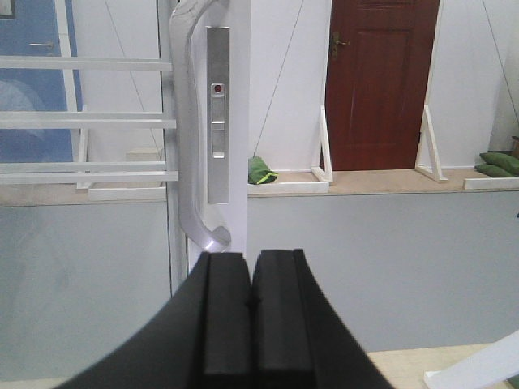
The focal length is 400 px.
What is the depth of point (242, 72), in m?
0.476
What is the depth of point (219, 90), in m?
0.476
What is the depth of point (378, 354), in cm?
131.6
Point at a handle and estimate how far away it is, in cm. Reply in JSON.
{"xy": [185, 121], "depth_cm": 46.9}
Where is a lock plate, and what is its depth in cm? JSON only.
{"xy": [217, 114], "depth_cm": 48.5}
